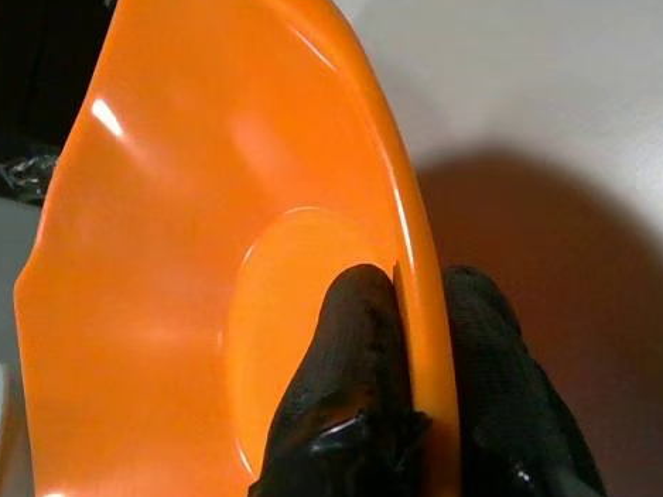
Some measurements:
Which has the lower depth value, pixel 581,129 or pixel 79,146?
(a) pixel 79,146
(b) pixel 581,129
b
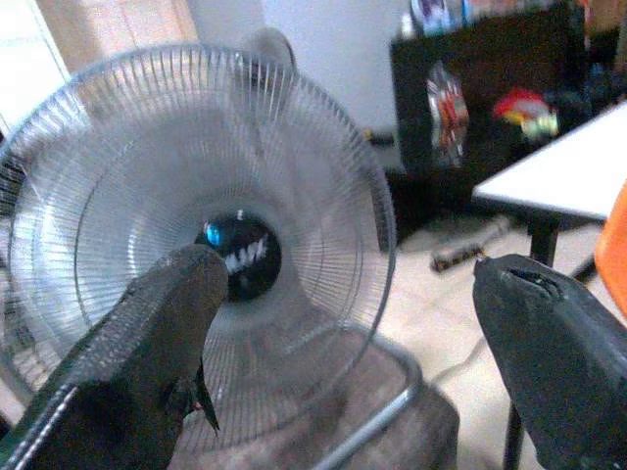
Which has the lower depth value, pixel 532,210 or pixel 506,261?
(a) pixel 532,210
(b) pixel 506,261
b
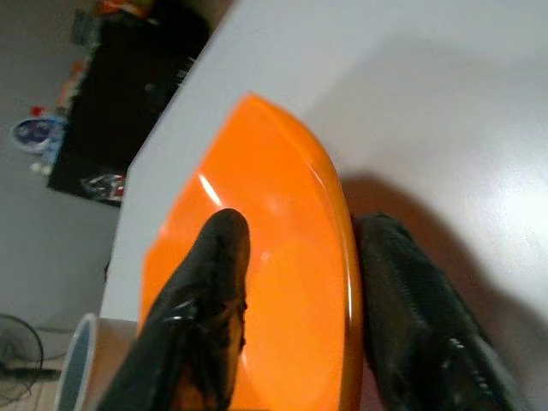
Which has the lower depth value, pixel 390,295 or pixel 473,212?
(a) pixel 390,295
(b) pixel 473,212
a
